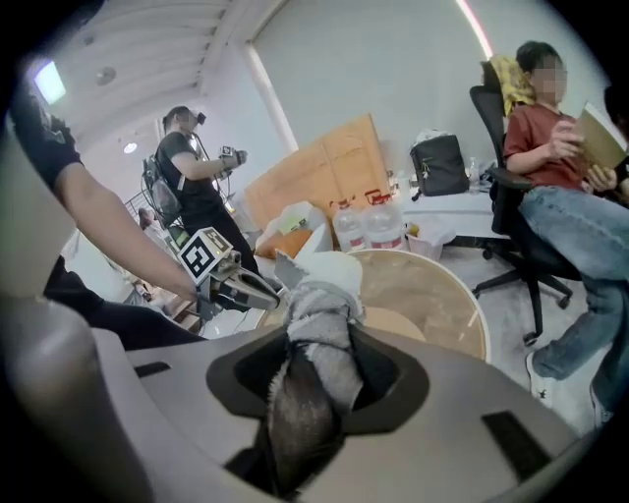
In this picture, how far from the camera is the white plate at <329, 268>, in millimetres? 113
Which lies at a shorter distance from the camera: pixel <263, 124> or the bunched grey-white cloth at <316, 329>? bunched grey-white cloth at <316, 329>
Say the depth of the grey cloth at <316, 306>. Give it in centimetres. 9.5
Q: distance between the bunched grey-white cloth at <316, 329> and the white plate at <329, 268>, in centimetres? 4.6
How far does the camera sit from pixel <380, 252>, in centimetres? 53.5
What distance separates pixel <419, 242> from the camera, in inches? 32.2
